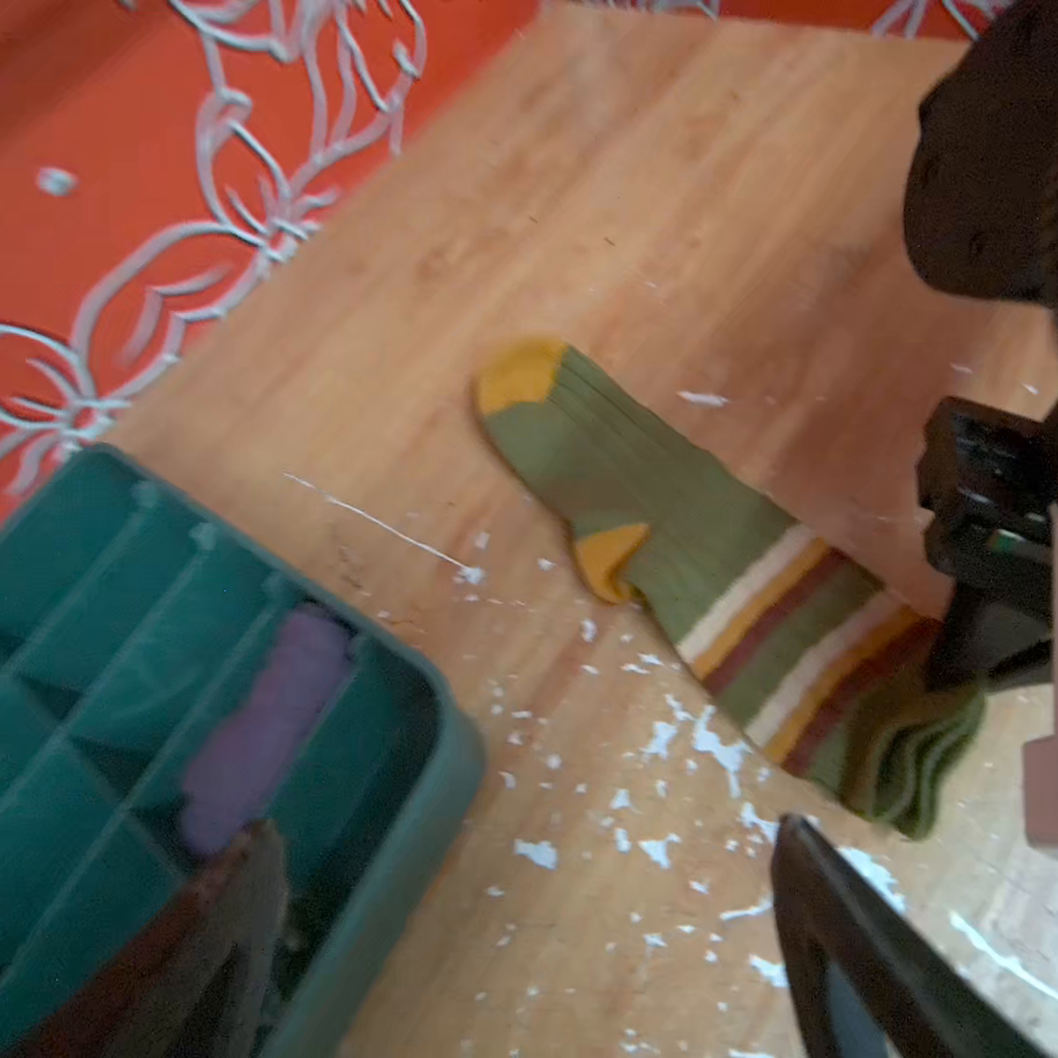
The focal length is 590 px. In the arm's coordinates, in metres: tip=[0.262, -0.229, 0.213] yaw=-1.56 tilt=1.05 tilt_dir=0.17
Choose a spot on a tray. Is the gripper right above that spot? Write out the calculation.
Tray: pixel (26, 733)
Where the gripper would land: (629, 888)
Gap right in the picture: about -0.313 m
Gap up in the picture: about 0.070 m
Picture right, in the arm's axes = (cos(yaw), sin(yaw)) = (cos(-1.56), sin(-1.56)) = (0.011, -1.000)
Picture up, in the arm's axes = (-sin(yaw), cos(yaw)) = (1.000, 0.011)
Move = gap right * picture right + gap up * picture up = -0.313 * (0.011, -1.000) + 0.070 * (1.000, 0.011) = (0.067, 0.314) m
New position = tip + move = (0.262, -0.229) + (0.067, 0.314) = (0.329, 0.085) m
Distance to move = sqrt(0.067^2 + 0.314^2) = 0.321 m
Lined up (within 0.02 m)? 0.321 >= 0.02, so no
